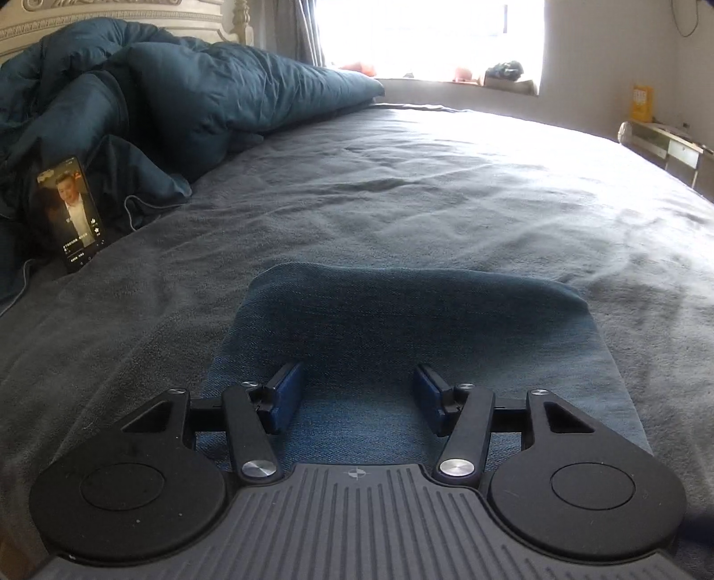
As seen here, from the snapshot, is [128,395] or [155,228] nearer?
[128,395]

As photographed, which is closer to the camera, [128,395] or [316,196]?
[128,395]

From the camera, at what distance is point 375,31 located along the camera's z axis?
1.967 meters

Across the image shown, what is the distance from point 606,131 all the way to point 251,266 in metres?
2.451

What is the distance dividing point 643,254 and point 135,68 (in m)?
0.831

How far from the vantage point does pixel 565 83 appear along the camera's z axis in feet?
5.043

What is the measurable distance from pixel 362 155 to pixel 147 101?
427mm

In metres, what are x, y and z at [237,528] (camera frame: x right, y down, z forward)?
(-0.021, 0.040, 0.044)

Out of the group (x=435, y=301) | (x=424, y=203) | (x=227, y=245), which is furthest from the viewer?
(x=424, y=203)

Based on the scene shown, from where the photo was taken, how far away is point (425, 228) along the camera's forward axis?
0.352 metres

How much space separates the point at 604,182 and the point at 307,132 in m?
0.735

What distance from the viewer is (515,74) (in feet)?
5.934

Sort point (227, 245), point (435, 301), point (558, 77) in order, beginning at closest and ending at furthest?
point (435, 301) → point (227, 245) → point (558, 77)

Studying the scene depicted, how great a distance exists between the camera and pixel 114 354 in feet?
0.633

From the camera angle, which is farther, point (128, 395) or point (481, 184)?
point (481, 184)

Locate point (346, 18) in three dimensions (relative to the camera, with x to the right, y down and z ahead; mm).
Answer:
(-87, -2003, 1807)

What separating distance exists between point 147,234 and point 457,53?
2796 mm

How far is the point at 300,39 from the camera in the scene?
1526mm

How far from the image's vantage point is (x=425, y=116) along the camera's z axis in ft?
3.389

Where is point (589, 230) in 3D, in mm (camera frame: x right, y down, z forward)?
(297, -82, 349)

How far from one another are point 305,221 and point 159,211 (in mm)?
238

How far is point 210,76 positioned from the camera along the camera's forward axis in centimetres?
48.7

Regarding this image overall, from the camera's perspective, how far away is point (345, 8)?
175.5cm
